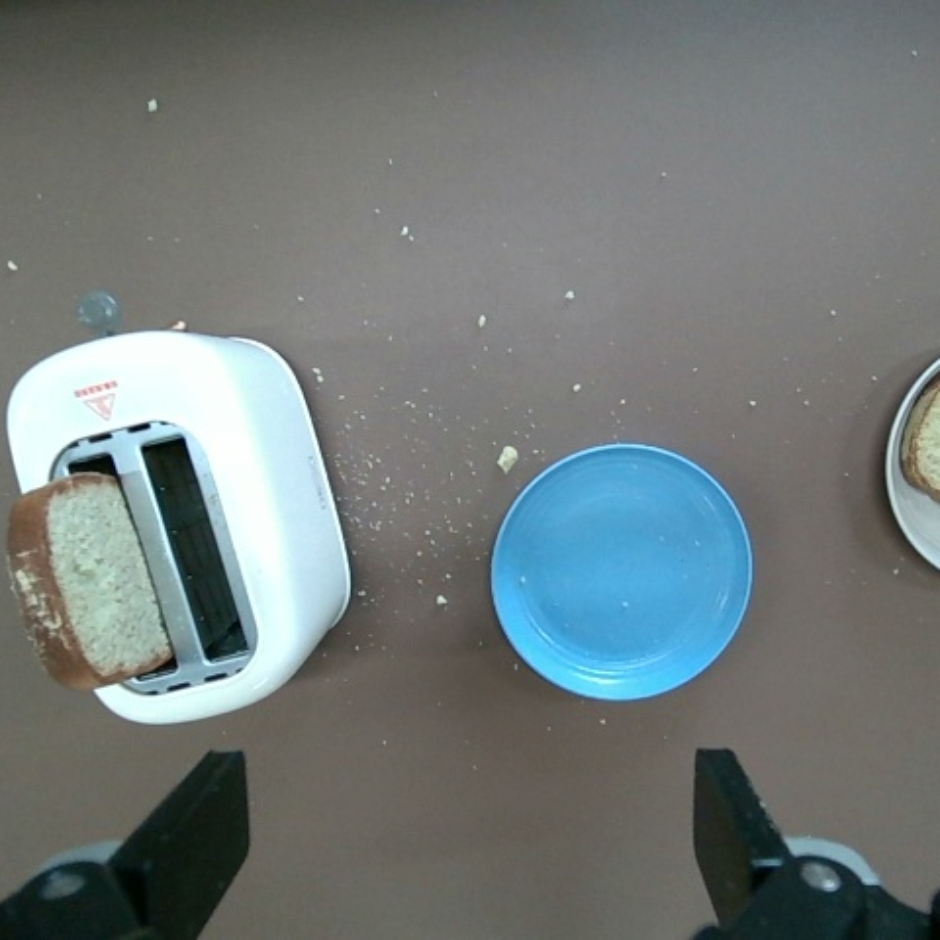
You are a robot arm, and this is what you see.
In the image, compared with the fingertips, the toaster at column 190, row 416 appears higher.
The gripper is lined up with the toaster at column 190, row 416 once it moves 169 mm to the left and 74 mm up.
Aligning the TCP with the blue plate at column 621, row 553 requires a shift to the right.
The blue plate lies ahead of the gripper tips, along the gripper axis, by 422 mm.
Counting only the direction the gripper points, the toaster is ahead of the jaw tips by 253 mm.
